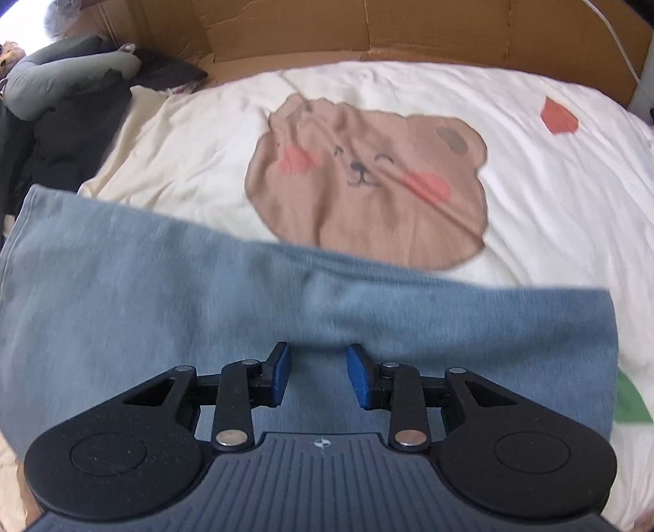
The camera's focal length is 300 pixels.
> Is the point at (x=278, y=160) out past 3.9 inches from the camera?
Yes.
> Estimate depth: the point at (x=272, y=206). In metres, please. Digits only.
0.218
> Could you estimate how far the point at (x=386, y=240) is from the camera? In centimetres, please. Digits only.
19.5
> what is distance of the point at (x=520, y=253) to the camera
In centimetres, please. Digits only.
17.6
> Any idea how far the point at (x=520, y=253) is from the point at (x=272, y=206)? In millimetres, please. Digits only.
181
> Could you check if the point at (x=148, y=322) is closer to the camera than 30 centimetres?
Yes.
